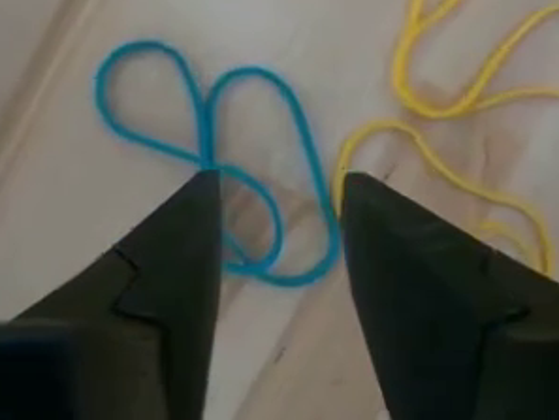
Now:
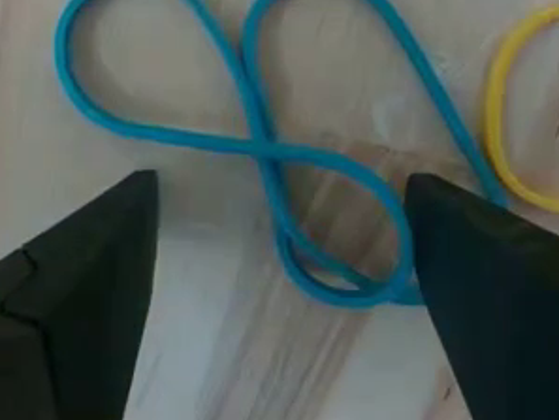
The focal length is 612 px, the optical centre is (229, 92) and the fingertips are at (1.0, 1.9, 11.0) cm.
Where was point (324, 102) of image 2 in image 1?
[247, 145]
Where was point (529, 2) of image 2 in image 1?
[369, 117]
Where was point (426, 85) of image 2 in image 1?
[306, 150]
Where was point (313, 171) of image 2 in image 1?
[234, 183]
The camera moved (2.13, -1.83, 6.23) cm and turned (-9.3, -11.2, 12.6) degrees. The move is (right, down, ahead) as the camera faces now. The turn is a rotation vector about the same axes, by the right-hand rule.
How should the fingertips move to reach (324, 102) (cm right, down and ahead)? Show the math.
In image 1: (247, 145)
Lens distortion: small
Without the rotation = (247, 145) rotated by (9.3, 11.2, -12.6) degrees = (369, 27)
Disparity in y = 27 - 102 = -75 px
Pixels from centre = 27 - 92 = -65 px
Depth = (focal length * move down - pixels from centre * move ahead) / disparity = (612 * (-1.83) - (-65) * 6.23) / (-75) = (-1119.96 - (-404.95)) / (-75) = -715.01 / (-75) = 9.5 cm
Right of the camera = (x - centre x) * depth / focal length = (324 - 229) * 9.5 / 612 = 1.5 cm
Down from the camera = (y - centre y) * depth / focal length = (102 - 92) * 9.5 / 612 = 0.2 cm
Offset = (right, down, depth) - fingertips = (1.5, 0.2, 9.5) - (1.0, 1.9, 11.0) = (0.5, -1.7, -1.5) cm
Between the fingers? no
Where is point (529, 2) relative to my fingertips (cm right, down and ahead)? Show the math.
In image 1: (369, 117)
Lens distortion: small
Without the rotation = (369, 117) rotated by (9.3, 11.2, -12.6) degrees = (495, -32)
Disparity in x = 495 - 529 = -34 px
Pixels from centre = 495 - 229 = 266 px
Depth = (focal length * move right - pixels from centre * move ahead) / disparity = (612 * 2.13 - 266 * 6.23) / (-34) = (1303.56 - 1657.18) / (-34) = -353.62 / (-34) = 10.4 cm
Right of the camera = (x - centre x) * depth / focal length = (529 - 229) * 10.4 / 612 = 5.1 cm
Down from the camera = (y - centre y) * depth / focal length = (2 - 92) * 10.4 / 612 = -1.5 cm
Offset = (right, down, depth) - fingertips = (5.1, -1.5, 10.4) - (1.0, 1.9, 11.0) = (4.1, -3.4, -0.6) cm
Between the fingers? no
